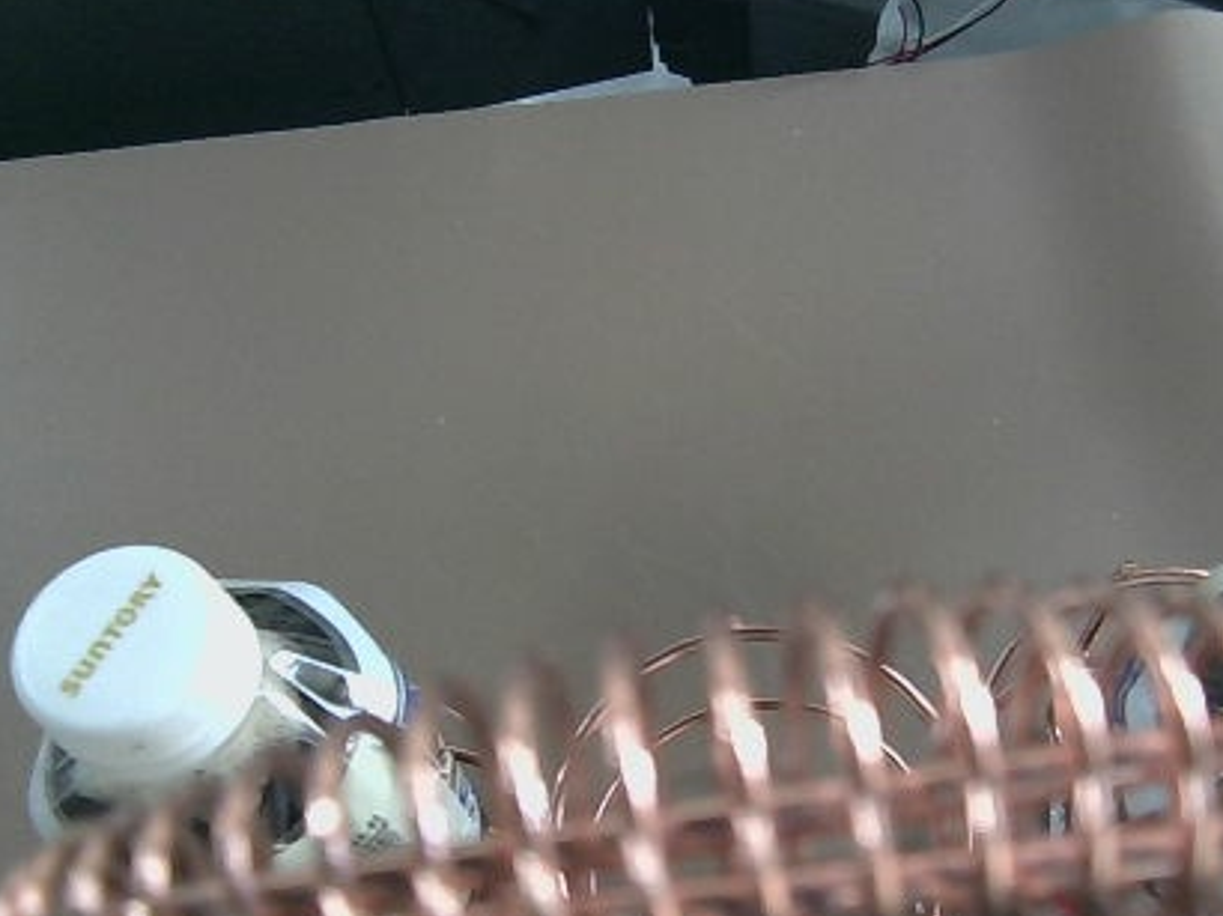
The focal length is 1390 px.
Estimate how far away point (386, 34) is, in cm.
54.7
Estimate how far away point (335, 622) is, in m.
0.242
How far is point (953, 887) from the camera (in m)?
0.129
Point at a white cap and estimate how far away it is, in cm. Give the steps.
Position in the image: (135, 651)
Edges: (60, 576), (214, 751)
Size in pixels = √((214 − 60)² + (751 − 576)²) = 233 px
True size ≈ 3.3 cm
Depth = focal length × true size / size in pixels = 1390 × 3.3 / 233 = 19.7 cm
